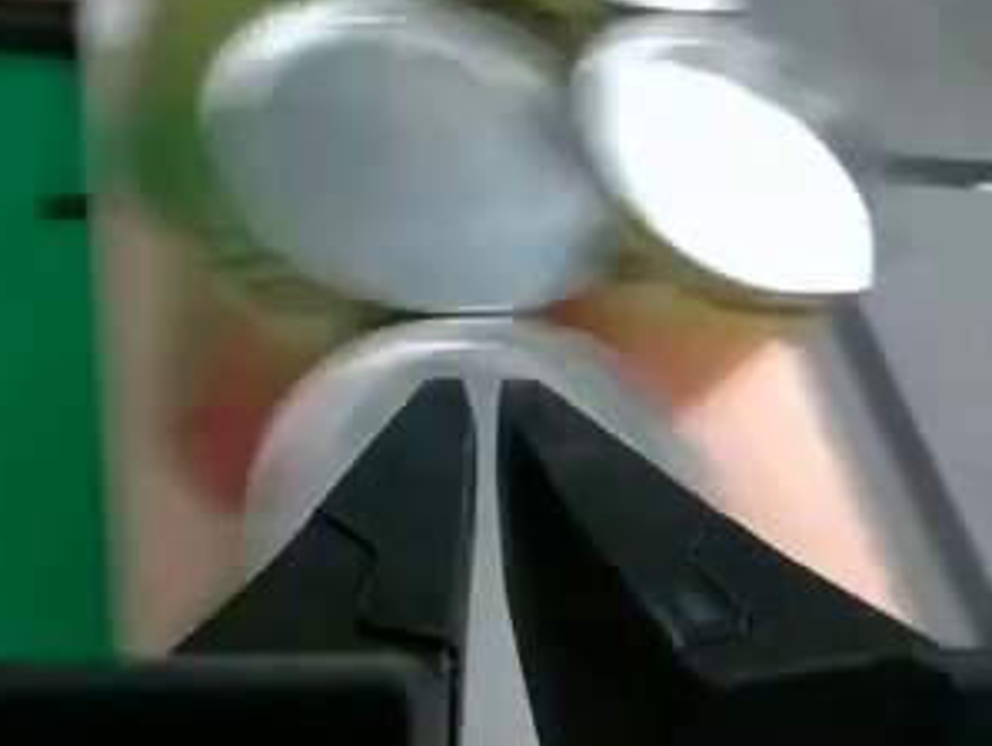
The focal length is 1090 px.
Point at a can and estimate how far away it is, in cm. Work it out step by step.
Pixel: (720, 144)
Endpoints: (713, 386), (729, 20)
Size in pixels = √((729 - 713)² + (386 - 20)²) = 366 px
True size ≈ 7.5 cm
Distance = focal length × true size / size in pixels = 1090 × 7.5 / 366 = 22.3 cm
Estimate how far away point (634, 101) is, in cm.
20.4
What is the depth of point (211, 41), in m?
0.207
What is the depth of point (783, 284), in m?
0.190
